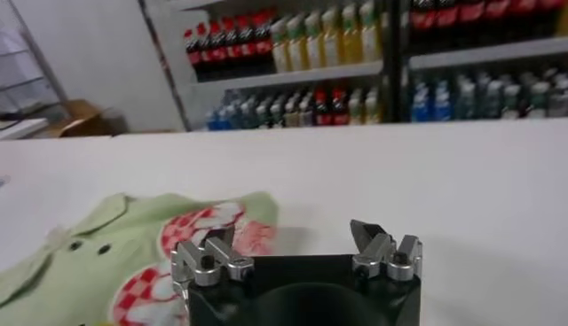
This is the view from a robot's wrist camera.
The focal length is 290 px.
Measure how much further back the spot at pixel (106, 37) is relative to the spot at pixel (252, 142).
The spot at pixel (106, 37) is farther by 157 centimetres.

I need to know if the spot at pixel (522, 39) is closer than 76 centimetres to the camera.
no

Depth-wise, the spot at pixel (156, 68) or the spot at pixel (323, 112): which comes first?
The spot at pixel (323, 112) is closer.

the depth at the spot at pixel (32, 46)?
Maybe 230 centimetres.

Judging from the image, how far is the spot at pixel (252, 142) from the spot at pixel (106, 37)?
About 221 centimetres, straight-line.

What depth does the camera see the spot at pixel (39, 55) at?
It's about 234 centimetres away.

